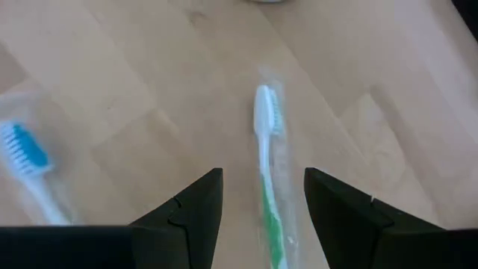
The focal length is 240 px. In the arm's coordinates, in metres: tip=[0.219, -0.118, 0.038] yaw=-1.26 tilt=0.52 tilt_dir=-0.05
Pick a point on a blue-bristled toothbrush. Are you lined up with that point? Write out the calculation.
Blue-bristled toothbrush: pixel (27, 161)
Where the gripper would land: (242, 173)
Offset right in the image ~ -0.115 m
Offset up in the image ~ 0.006 m
Image right, in the arm's axes = (cos(yaw), sin(yaw)) = (cos(-1.26), sin(-1.26)) = (0.306, -0.952)
Image up, in the arm's axes = (-sin(yaw), cos(yaw)) = (0.952, 0.306)
Move = offset right * image right + offset up * image up = -0.115 * (0.306, -0.952) + 0.006 * (0.952, 0.306) = (-0.029, 0.111) m
Target = tip + move = (0.219, -0.118) + (-0.029, 0.111) = (0.190, -0.007) m
Distance to move = sqrt((-0.029)**2 + 0.111**2) = 0.115 m
Lined up (within 0.02 m)? 0.115 >= 0.02, so no
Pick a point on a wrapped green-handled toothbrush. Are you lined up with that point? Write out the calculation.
Wrapped green-handled toothbrush: pixel (267, 161)
Where the gripper would land: (242, 173)
Offset right in the image ~ 0.017 m
Offset up in the image ~ 0.007 m
Image right, in the arm's axes = (cos(yaw), sin(yaw)) = (cos(-1.26), sin(-1.26)) = (0.306, -0.952)
Image up, in the arm's axes = (-sin(yaw), cos(yaw)) = (0.952, 0.306)
Move = offset right * image right + offset up * image up = 0.017 * (0.306, -0.952) + 0.007 * (0.952, 0.306) = (0.012, -0.014) m
Target = tip + move = (0.219, -0.118) + (0.012, -0.014) = (0.231, -0.132) m
Distance to move = sqrt(0.012**2 + (-0.014)**2) = 0.018 m
Lined up (within 0.02 m)? 0.018 < 0.02, so yes
